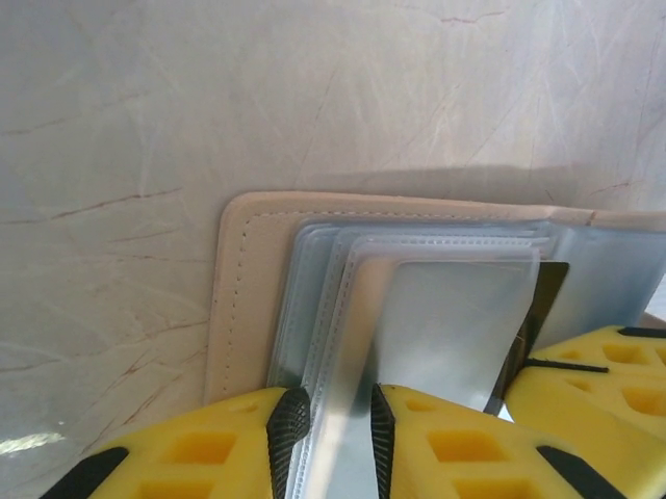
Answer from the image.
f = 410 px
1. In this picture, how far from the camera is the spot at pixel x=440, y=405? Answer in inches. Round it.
~3 inches
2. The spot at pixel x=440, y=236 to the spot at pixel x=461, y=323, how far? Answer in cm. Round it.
~3 centimeters
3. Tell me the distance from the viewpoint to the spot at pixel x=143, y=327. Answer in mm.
~70 millimeters
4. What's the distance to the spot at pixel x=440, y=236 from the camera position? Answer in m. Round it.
~0.10 meters
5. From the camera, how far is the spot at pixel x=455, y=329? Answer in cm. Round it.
~11 centimeters
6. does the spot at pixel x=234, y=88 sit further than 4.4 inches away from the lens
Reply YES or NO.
NO
